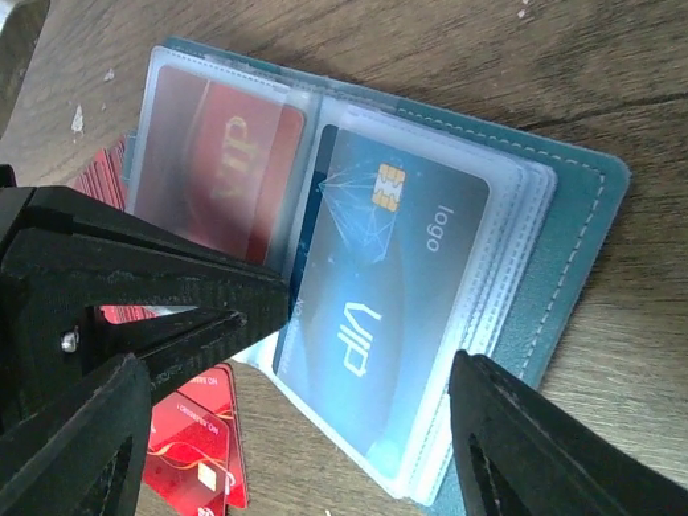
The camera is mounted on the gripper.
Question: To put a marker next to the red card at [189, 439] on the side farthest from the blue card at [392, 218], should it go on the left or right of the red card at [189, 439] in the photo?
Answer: left

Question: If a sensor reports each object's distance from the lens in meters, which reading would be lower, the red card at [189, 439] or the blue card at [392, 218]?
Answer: the blue card

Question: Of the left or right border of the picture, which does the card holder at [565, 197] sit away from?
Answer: left

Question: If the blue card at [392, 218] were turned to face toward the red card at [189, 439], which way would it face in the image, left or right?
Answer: left

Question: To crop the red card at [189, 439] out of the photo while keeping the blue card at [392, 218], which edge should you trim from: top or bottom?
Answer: bottom

